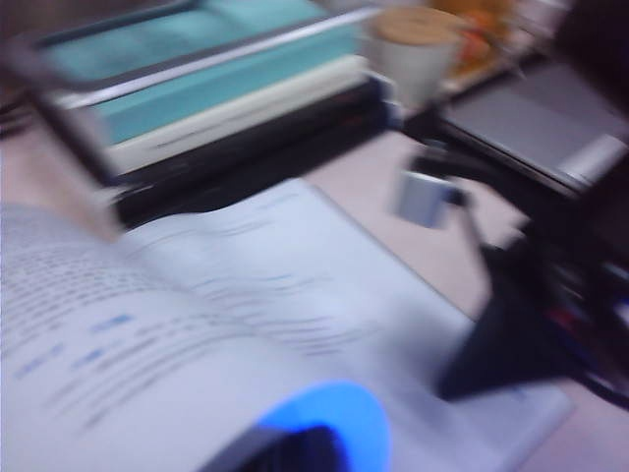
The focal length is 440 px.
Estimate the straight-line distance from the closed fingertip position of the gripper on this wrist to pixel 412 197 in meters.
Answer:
0.135

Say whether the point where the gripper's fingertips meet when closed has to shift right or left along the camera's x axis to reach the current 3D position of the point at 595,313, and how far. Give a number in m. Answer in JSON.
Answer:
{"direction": "right", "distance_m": 0.115}

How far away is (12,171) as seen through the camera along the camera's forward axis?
0.417 metres

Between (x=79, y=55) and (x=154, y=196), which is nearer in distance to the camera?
(x=154, y=196)

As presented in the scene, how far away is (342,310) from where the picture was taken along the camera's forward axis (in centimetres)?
28.2

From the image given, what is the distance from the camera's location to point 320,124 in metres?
0.415

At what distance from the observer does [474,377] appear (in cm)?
22.4

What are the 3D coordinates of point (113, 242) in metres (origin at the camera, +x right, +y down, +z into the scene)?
(-0.150, 0.004, 0.321)

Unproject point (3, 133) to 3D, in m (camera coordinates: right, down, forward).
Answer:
(-0.324, -0.105, 0.453)

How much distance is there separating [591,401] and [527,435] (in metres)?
0.056

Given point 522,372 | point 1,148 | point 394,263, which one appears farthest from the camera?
point 1,148

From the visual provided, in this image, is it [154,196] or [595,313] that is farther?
[154,196]

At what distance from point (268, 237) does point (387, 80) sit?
0.808 feet

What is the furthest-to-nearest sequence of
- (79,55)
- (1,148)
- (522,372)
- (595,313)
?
1. (1,148)
2. (79,55)
3. (522,372)
4. (595,313)

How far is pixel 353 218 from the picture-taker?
1.229 feet

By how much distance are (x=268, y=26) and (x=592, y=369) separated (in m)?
0.390

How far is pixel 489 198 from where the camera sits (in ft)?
1.294

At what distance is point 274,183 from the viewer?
0.387 m

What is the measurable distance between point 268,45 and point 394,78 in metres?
0.157

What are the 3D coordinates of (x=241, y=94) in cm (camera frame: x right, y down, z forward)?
(-6.8, -11.9, 37.3)

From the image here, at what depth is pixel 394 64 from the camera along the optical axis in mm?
469

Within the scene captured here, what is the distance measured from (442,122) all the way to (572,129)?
5.00 inches

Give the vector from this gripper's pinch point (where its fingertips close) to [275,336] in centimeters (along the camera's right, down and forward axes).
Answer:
(-1.8, 2.0, 16.5)

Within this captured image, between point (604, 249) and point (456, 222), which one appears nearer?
point (604, 249)

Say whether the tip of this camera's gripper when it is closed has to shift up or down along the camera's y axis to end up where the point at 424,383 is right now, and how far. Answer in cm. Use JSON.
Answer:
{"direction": "down", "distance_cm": 4.2}

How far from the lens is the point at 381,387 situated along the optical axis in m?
0.237

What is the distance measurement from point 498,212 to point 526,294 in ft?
0.678
